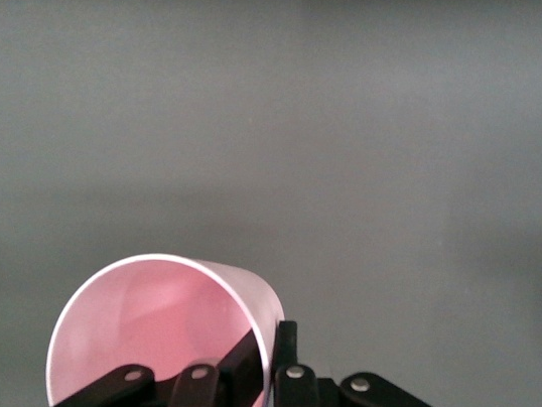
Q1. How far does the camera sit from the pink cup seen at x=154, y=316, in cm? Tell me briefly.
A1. 18.8 centimetres or so.

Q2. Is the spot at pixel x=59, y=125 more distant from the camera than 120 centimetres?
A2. No.

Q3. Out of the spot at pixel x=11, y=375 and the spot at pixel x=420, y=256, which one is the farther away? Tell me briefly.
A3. The more distant is the spot at pixel x=11, y=375.

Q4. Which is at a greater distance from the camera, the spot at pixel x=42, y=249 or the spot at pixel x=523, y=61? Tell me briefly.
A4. I think the spot at pixel x=42, y=249.

